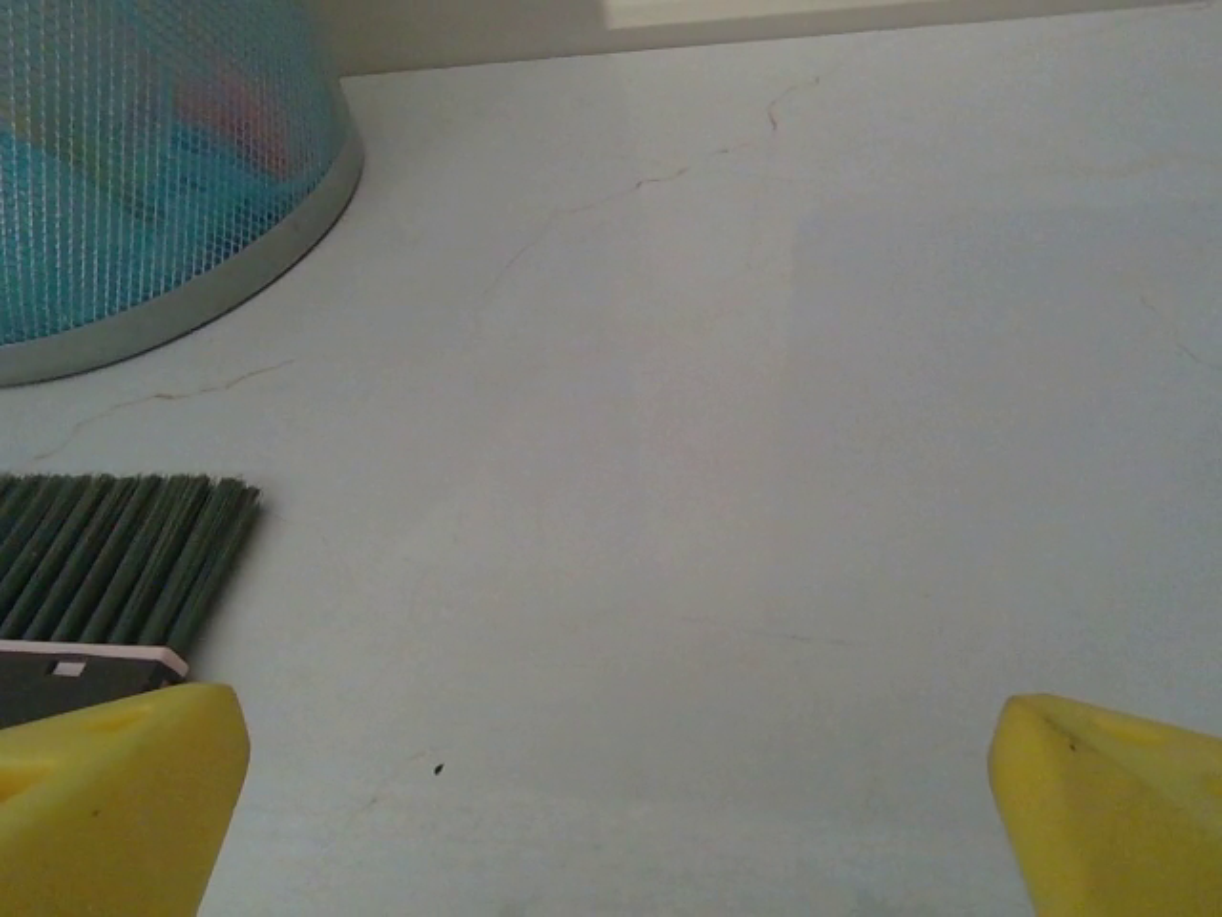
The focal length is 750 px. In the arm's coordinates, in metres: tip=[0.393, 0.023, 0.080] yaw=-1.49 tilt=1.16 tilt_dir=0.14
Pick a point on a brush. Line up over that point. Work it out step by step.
Brush: pixel (117, 564)
Where the gripper would land: (656, 851)
Error right in the image: about -0.139 m
Error up in the image: about 0.066 m
Image right, in the arm's axes = (cos(yaw), sin(yaw)) = (cos(-1.49), sin(-1.49)) = (0.081, -0.997)
Image up, in the arm's axes = (-sin(yaw), cos(yaw)) = (0.997, 0.081)
Move = error right * image right + error up * image up = -0.139 * (0.081, -0.997) + 0.066 * (0.997, 0.081) = (0.055, 0.144) m
Target = tip + move = (0.393, 0.023) + (0.055, 0.144) = (0.448, 0.167) m
Length of the move = sqrt(0.055^2 + 0.144^2) = 0.154 m
Already lined up (within 0.02 m)? 0.154 >= 0.02, so no
